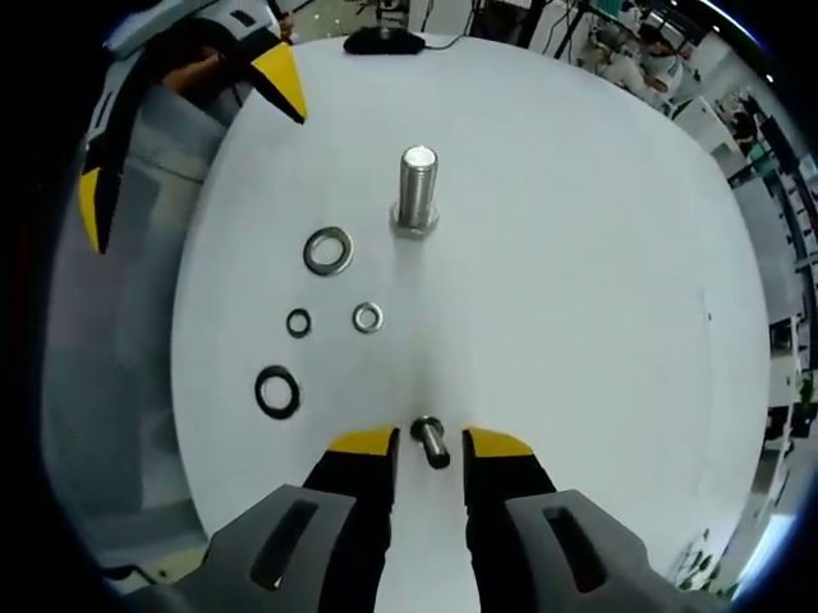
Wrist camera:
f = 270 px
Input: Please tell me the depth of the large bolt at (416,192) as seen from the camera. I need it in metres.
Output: 0.135 metres
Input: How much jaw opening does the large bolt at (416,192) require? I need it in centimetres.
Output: 2.0 centimetres
